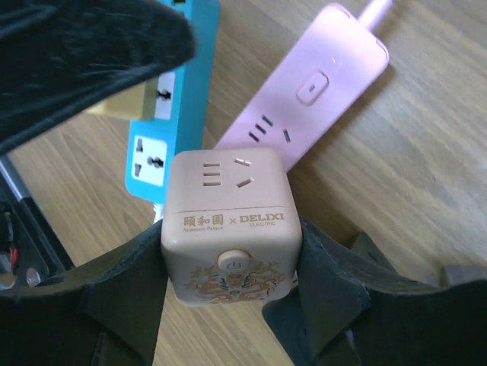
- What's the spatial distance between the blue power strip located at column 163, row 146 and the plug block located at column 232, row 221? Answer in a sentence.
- They're about 0.125 meters apart.
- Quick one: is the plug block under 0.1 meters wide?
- Yes.
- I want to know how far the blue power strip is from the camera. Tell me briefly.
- About 0.220 meters from the camera.
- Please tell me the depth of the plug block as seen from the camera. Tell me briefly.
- Depth: 0.117 meters.
